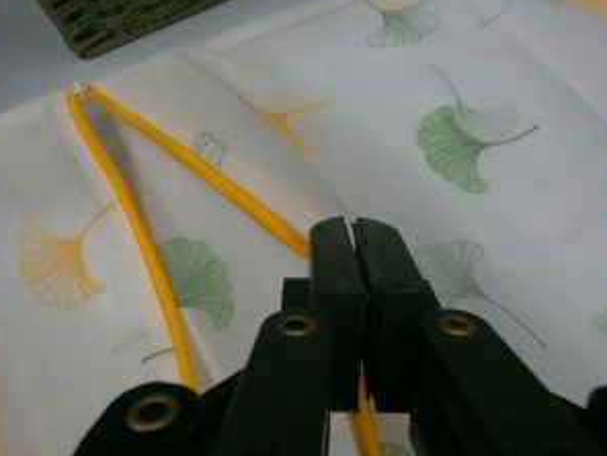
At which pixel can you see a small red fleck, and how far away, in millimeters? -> not in the image
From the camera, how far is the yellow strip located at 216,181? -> 228 mm
